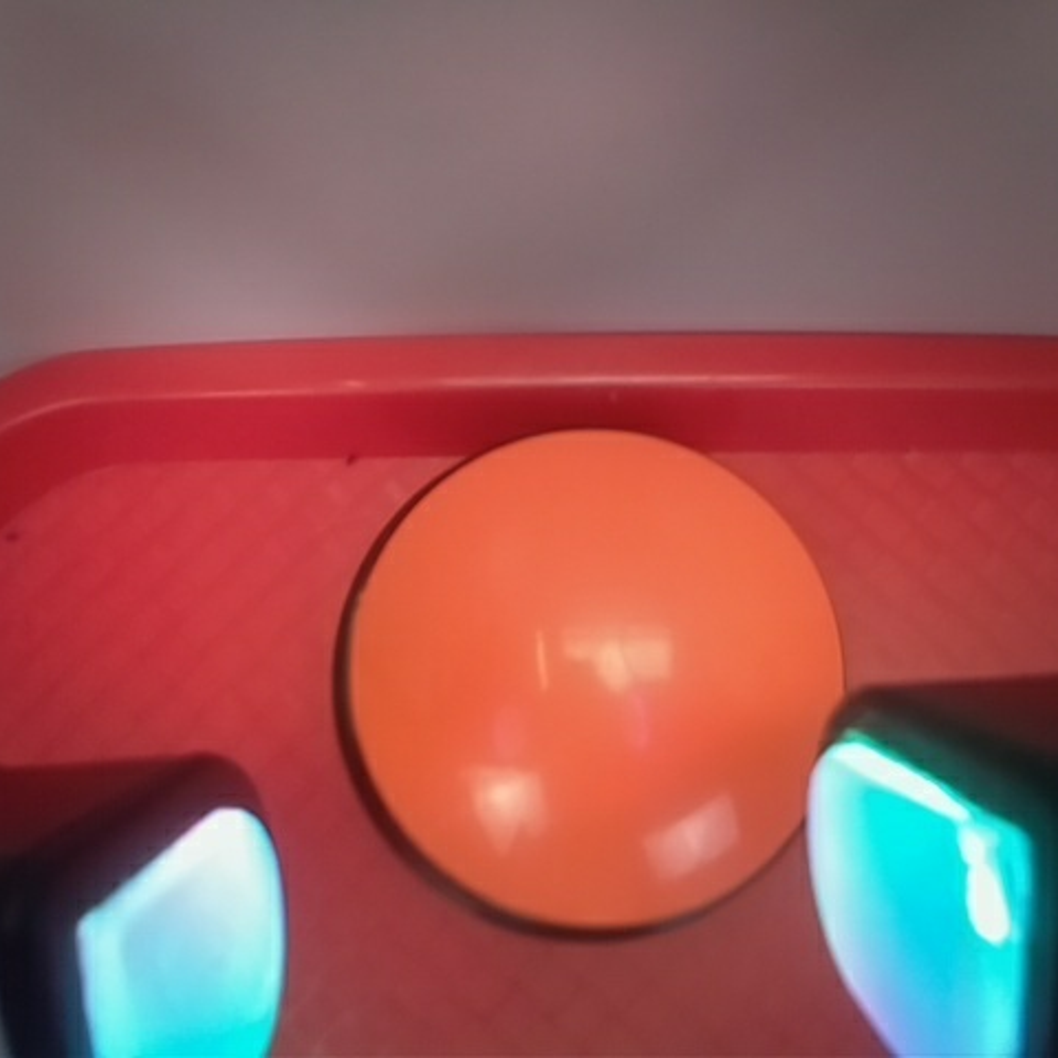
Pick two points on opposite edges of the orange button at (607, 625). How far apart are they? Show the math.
True size ≈ 6.9 cm
Edges: (509, 911), (670, 444)
Apparent size = √((670 - 509)² + (911 - 444)²) = 494 px
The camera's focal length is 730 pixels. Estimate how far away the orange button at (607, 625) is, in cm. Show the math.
Depth = focal length × true size / apparent size = 730 × 6.9 / 494 = 10.2 cm
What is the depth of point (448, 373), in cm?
13.2
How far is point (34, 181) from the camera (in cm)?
10.4
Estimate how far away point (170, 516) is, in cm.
14.0
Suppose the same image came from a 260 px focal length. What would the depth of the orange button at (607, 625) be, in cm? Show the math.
Depth = focal length × true size / apparent size = 260 × 6.9 / 494 = 3.6 cm
